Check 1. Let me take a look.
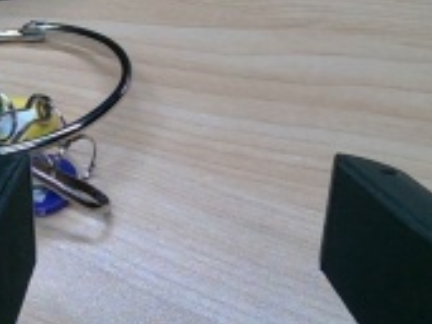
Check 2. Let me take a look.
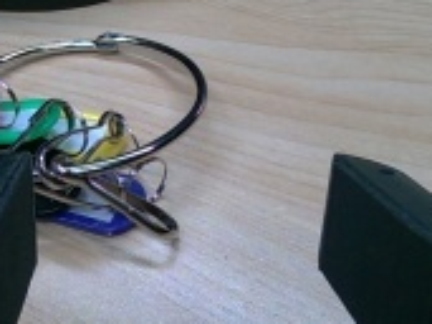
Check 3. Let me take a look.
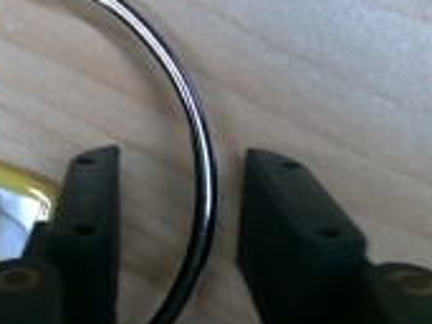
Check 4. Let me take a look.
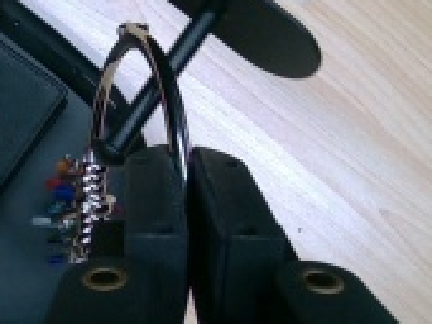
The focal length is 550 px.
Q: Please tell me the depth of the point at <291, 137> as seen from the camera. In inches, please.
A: 12.8 inches
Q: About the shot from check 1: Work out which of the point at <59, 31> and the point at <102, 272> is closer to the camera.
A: The point at <102, 272>
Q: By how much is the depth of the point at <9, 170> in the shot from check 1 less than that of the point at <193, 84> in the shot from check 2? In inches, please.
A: 4.3 inches
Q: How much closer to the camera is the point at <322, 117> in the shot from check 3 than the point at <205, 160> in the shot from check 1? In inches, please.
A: 2.3 inches
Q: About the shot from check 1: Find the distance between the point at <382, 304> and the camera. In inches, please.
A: 3.4 inches
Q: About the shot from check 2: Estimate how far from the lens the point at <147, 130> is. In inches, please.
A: 7.2 inches
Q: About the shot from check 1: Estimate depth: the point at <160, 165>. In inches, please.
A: 6.6 inches
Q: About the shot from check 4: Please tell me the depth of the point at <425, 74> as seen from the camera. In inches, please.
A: 13.9 inches
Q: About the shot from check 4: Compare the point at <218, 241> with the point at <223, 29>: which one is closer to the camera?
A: The point at <218, 241>
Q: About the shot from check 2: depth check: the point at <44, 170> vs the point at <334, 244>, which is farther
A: The point at <44, 170>
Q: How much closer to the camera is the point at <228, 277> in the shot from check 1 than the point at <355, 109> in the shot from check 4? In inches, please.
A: 7.6 inches
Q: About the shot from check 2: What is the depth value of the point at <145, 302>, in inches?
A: 5.6 inches
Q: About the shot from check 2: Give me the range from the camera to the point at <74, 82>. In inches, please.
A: 7.8 inches
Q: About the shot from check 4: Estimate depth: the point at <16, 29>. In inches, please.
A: 11.0 inches
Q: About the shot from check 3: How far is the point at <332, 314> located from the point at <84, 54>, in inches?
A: 2.5 inches
